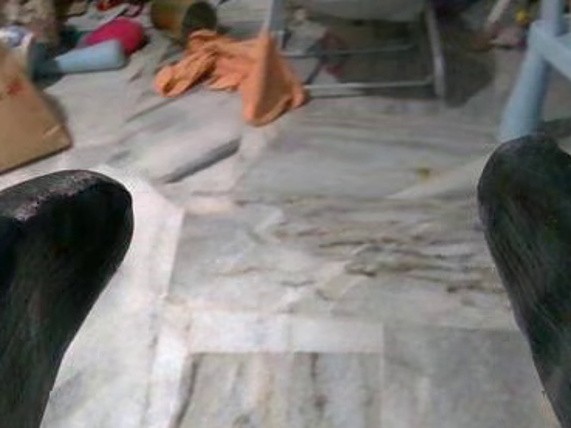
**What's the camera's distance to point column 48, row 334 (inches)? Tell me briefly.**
Point column 48, row 334 has a depth from the camera of 3.2 inches.

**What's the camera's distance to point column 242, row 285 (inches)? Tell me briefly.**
Point column 242, row 285 has a depth from the camera of 44.9 inches.

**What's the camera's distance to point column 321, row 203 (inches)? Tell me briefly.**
Point column 321, row 203 has a depth from the camera of 50.9 inches.

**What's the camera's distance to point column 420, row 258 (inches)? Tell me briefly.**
Point column 420, row 258 has a depth from the camera of 45.7 inches.

